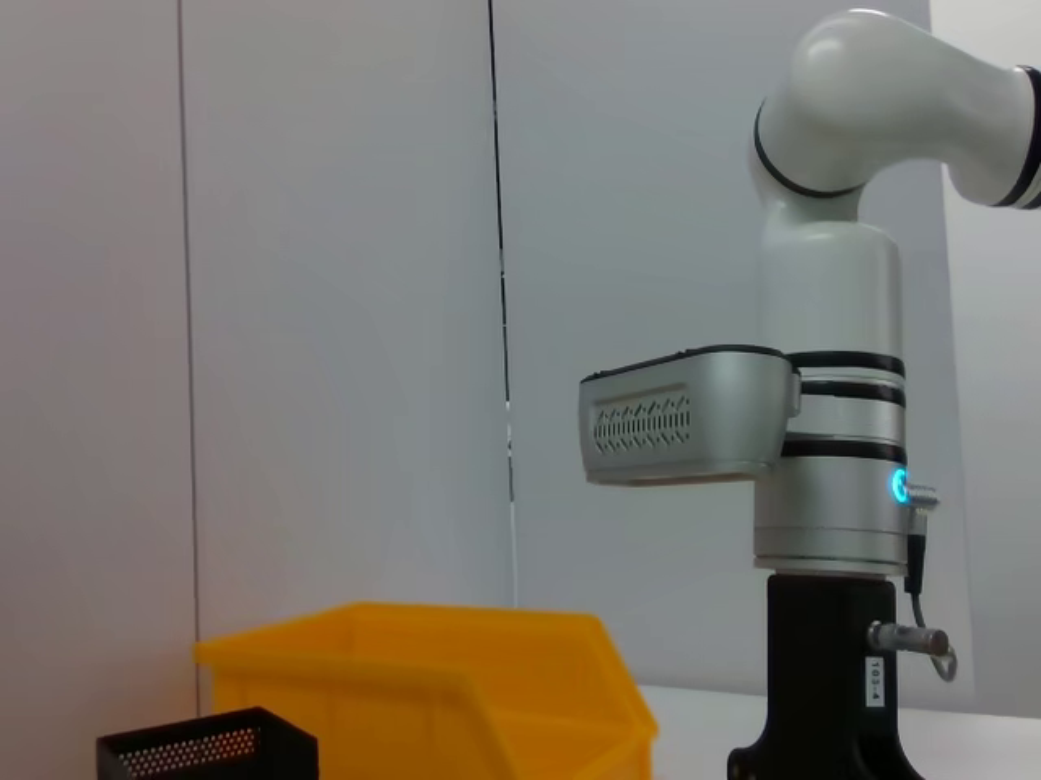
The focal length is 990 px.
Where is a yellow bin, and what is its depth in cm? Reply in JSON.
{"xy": [407, 691], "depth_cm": 47.0}
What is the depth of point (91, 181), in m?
0.565
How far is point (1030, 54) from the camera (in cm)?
157.7
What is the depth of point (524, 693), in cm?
57.7
